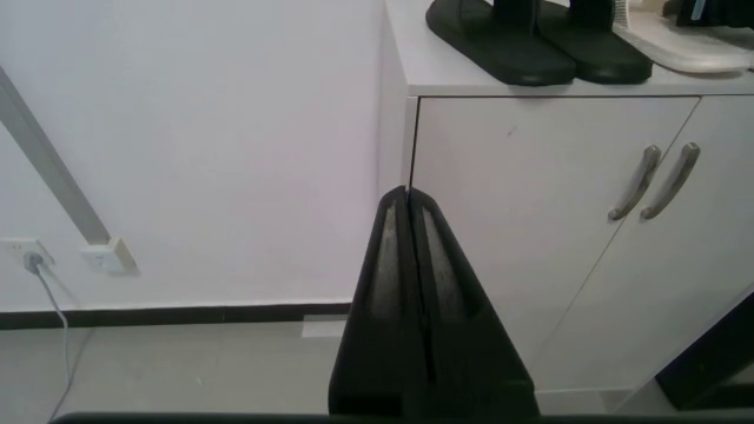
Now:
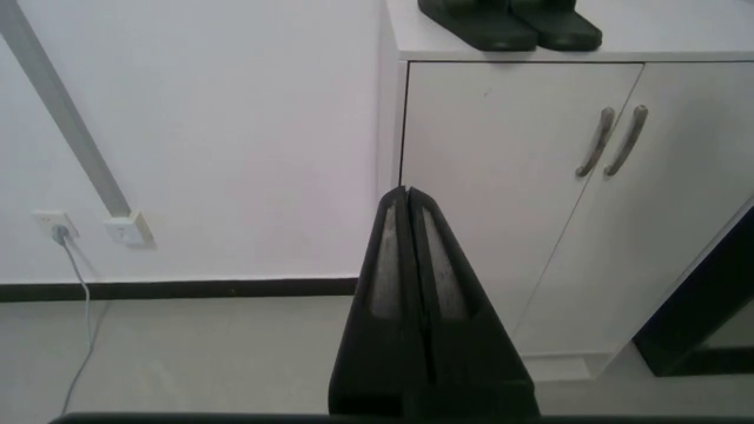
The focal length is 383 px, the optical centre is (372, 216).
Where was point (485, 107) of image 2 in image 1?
[509, 148]
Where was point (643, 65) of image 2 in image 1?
[699, 98]
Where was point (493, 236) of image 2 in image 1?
[510, 281]
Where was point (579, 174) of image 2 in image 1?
[612, 218]
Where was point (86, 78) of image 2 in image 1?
[51, 97]
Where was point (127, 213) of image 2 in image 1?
[106, 241]
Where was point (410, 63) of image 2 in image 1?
[421, 98]
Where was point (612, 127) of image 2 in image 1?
[656, 167]
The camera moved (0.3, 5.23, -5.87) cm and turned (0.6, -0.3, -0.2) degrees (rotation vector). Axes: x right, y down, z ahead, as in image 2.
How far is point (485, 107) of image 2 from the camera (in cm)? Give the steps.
Match in image 1: (509, 148)
Lens distortion: small
Corrected for the turn = (509, 148) rotated by (-0.6, 0.3, 0.2) degrees = (511, 152)
Parallax in y = 152 - 107 = 45 px
Pixels from centre = 152 - 216 = -64 px
Depth = (focal length * move down - pixels from centre * move ahead) / parallax = (383 * 5.23 - (-64) * (-5.87)) / 45 = (2003.09 - 375.68) / 45 = 1627.41 / 45 = 36.2 cm
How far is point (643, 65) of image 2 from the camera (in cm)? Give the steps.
Match in image 1: (699, 98)
Lens distortion: too large to triangulate
Depth: about 34.7 cm
